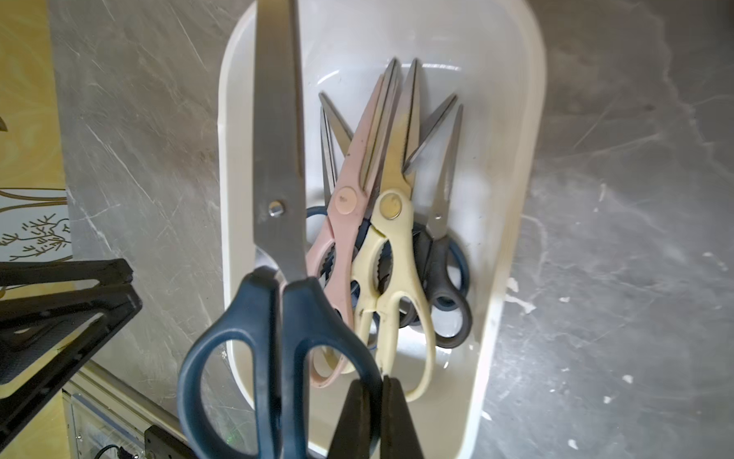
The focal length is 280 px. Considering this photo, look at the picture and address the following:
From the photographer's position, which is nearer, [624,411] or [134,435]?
[624,411]

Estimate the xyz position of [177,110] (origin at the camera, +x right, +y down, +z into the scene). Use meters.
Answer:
(-0.182, -0.106, 0.267)

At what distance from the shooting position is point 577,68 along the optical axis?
0.510 ft

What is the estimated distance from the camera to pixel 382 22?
18.6cm

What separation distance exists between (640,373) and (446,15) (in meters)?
0.233

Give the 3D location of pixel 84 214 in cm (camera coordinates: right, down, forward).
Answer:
(-36.0, -1.7, 35.1)

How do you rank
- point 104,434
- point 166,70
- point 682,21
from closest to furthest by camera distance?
point 682,21 → point 166,70 → point 104,434

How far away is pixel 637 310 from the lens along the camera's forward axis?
16.1cm

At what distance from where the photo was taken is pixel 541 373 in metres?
0.183

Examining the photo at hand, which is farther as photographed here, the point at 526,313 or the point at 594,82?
the point at 526,313

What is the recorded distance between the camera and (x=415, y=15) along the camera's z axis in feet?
0.586

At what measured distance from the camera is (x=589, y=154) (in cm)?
15.8

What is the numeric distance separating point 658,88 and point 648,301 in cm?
10.8

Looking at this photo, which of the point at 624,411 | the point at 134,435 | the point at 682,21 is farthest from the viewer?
the point at 134,435

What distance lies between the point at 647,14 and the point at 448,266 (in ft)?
0.525

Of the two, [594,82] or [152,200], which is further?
[152,200]

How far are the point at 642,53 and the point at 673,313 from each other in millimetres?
133

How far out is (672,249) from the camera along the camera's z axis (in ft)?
0.497

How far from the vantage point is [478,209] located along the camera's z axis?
18.2cm

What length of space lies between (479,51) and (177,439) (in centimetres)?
48.7

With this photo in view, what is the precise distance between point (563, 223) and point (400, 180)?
101 millimetres

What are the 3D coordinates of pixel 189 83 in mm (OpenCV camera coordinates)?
(-164, -125, 257)

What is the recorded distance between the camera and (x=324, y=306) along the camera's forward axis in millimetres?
84
